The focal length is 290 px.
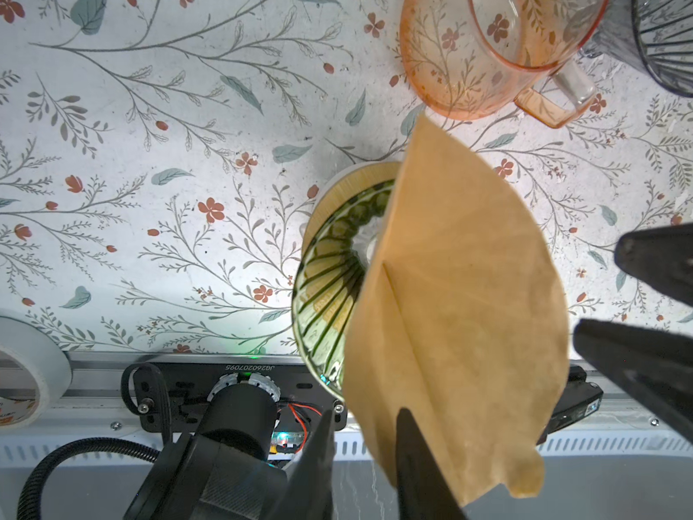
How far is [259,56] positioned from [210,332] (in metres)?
0.22

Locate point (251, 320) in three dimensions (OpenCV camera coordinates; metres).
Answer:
(-0.087, 0.052, 0.277)

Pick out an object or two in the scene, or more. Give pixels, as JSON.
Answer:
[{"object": "coffee filter", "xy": [456, 293]}]

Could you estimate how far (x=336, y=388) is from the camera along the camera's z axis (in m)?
0.12

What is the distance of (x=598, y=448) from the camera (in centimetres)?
34.8

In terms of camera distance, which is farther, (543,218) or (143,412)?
(143,412)

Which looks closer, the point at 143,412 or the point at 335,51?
the point at 335,51

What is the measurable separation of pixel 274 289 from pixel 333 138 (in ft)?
0.43

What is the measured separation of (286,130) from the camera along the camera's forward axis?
9.01 inches

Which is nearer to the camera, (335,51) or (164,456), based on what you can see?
(164,456)

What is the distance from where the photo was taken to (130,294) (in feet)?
0.86

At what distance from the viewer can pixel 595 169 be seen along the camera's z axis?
246 mm

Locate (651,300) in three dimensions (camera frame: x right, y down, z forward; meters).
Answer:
(0.325, 0.041, 0.290)

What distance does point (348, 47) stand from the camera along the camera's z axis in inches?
8.41

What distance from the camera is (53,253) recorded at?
0.821 feet

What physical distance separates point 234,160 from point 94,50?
106 millimetres

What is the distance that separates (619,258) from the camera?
9.6cm
